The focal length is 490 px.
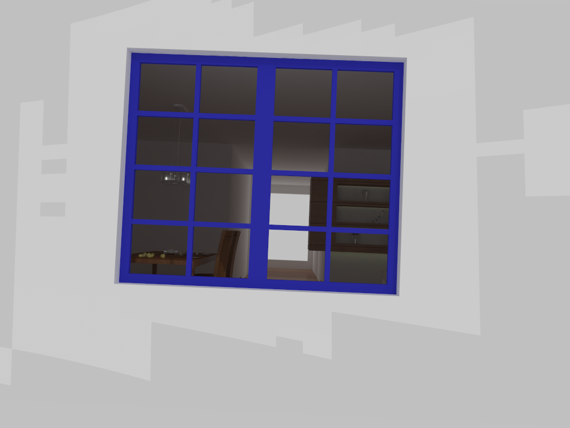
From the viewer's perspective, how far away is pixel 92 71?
3001 mm

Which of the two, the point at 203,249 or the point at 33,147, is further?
the point at 203,249

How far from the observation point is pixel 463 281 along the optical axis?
2.92m

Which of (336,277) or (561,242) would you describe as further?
(336,277)

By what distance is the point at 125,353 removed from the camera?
2.93 meters

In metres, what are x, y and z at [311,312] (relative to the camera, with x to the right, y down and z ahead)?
(0.16, 0.58, 2.92)

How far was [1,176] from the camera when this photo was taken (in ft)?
9.79

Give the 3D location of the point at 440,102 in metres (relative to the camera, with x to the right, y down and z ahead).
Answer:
(0.93, -0.67, 2.96)

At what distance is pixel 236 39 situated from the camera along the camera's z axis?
2.99 metres

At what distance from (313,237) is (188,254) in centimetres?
485

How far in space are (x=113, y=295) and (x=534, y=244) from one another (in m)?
2.51

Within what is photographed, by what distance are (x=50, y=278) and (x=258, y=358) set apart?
133 cm

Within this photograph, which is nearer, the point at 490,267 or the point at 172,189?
the point at 490,267

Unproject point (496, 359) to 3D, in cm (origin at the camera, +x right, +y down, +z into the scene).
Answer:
(124, 85, 290)

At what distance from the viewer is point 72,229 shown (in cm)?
296

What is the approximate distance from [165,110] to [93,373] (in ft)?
12.6

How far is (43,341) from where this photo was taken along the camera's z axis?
2941 mm

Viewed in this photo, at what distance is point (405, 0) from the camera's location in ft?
9.81

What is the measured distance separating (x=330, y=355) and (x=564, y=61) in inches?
88.4

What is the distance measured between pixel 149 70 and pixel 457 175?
2.99 metres

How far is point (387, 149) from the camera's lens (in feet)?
26.5
